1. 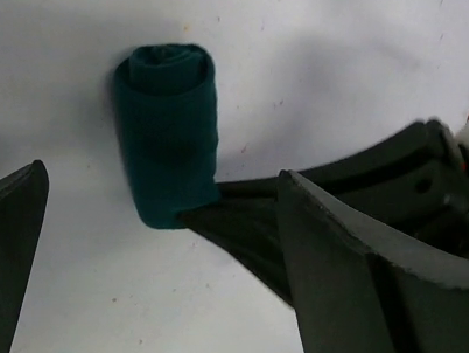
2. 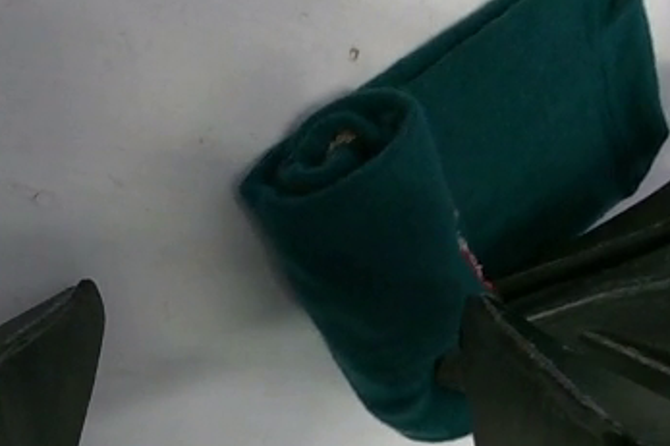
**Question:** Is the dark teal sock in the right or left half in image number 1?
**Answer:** left

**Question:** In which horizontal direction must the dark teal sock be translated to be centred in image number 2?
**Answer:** left

